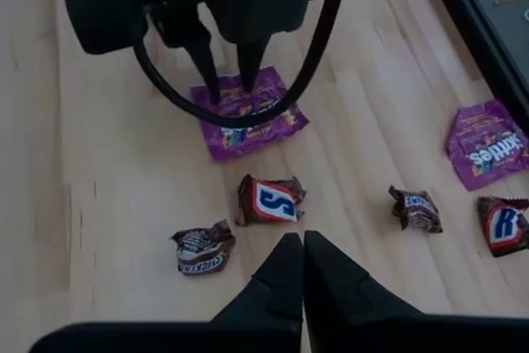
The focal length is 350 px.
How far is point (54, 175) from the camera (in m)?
0.247
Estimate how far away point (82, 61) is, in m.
0.285
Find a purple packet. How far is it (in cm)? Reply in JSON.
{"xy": [490, 151], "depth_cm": 29.8}
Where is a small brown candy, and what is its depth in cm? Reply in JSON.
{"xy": [204, 243], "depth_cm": 22.1}
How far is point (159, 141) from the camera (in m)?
0.268
